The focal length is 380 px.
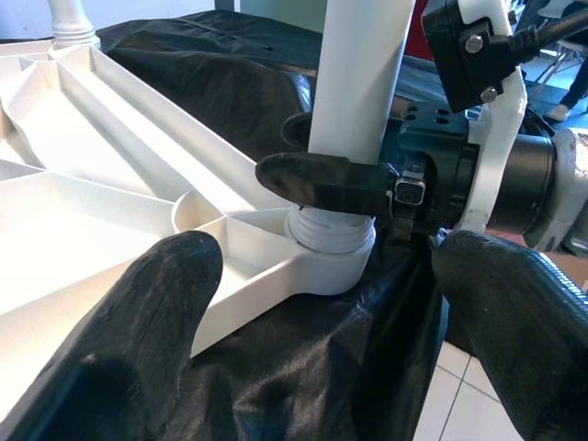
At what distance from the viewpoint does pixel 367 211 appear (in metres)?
0.17

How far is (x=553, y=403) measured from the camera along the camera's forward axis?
6.1cm

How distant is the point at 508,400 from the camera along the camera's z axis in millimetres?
72

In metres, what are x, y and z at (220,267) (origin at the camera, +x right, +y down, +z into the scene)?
(-0.022, 0.012, 0.097)

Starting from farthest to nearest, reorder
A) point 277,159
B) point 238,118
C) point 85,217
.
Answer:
point 238,118, point 85,217, point 277,159

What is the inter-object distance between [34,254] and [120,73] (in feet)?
0.83

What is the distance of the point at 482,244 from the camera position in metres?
0.08

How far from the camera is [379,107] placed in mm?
168

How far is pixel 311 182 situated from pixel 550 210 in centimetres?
10.6

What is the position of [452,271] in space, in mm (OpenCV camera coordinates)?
(36, 12, 90)

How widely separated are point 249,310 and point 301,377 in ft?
0.14

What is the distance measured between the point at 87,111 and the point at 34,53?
129 mm

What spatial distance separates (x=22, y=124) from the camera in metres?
0.32

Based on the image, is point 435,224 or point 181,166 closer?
point 435,224

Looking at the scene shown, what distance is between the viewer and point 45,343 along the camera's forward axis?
151 mm

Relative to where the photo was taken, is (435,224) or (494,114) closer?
(494,114)

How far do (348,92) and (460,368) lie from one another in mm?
943

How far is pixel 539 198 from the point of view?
16.3cm

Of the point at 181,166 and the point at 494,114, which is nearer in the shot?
the point at 494,114

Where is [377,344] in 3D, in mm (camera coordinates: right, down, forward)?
(42, 70, 210)

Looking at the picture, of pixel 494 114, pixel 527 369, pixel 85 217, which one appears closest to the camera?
pixel 527 369

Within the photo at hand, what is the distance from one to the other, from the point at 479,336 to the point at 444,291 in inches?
0.66

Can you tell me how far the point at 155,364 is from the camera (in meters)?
0.06
